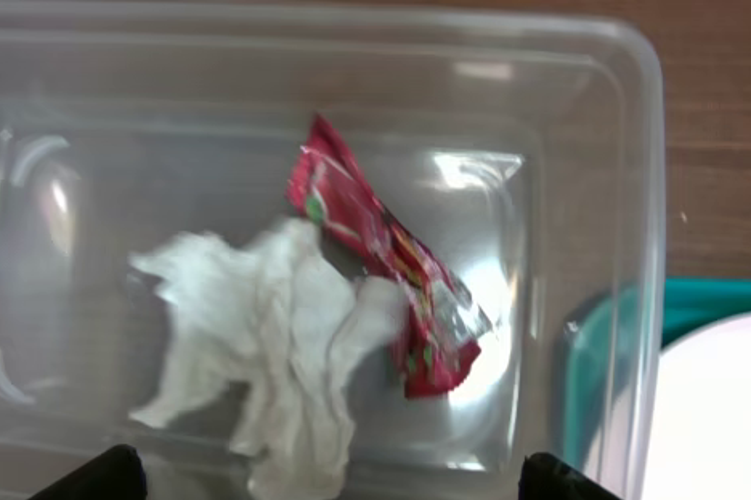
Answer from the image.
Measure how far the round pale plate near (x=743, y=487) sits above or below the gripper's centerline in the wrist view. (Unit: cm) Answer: 12.0 cm down.
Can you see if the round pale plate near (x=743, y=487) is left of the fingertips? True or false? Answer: False.
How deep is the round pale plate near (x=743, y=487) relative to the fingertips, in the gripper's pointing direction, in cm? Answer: 10.8 cm.
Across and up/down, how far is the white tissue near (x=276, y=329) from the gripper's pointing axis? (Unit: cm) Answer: 2.7 cm left, 5.5 cm down.
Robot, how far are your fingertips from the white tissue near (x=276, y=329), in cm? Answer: 15.9 cm.
